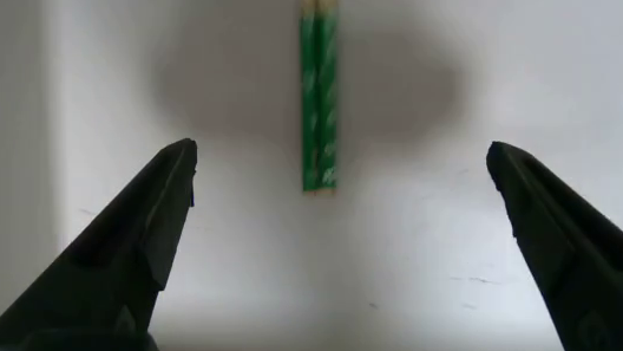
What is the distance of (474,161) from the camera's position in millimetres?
167

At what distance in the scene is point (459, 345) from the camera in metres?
0.193

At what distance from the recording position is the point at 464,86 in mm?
160

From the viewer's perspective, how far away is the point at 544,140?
0.165 m

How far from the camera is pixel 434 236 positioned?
0.577ft

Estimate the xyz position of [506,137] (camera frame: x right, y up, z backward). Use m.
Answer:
(0.085, 0.017, -0.166)

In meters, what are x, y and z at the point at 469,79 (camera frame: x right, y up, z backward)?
(0.066, 0.040, -0.159)

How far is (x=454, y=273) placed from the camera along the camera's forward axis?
0.594ft

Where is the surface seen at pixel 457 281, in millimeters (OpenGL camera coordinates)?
(69, -50, -182)

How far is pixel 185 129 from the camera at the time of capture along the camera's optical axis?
0.163 metres

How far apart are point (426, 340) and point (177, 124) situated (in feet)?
0.515

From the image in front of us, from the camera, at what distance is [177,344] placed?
7.60 inches

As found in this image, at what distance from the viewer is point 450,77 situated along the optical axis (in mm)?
158

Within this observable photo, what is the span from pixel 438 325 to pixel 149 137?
162 millimetres
